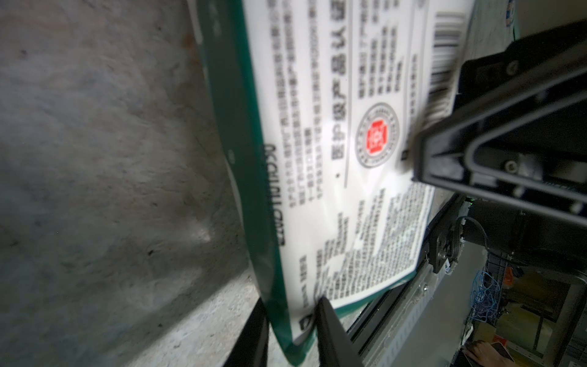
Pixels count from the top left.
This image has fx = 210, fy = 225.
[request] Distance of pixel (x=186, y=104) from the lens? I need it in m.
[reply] 0.083 m.
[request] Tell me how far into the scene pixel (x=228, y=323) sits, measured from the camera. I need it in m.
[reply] 0.113 m.
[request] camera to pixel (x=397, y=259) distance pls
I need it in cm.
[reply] 10.6 cm.
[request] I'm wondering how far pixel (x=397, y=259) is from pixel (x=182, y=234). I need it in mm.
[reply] 106 mm.
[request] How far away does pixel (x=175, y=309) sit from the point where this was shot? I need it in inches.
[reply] 3.8 in.
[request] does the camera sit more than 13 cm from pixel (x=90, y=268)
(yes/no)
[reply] No.
